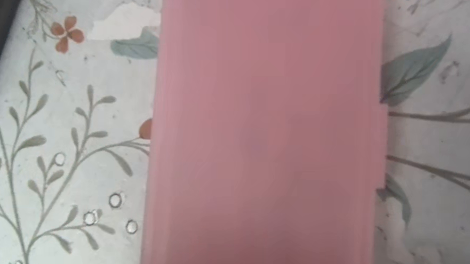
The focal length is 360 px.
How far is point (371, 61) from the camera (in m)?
0.131
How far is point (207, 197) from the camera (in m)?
0.132
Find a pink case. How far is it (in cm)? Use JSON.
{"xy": [268, 114], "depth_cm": 13.1}
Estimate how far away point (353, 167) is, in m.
0.126
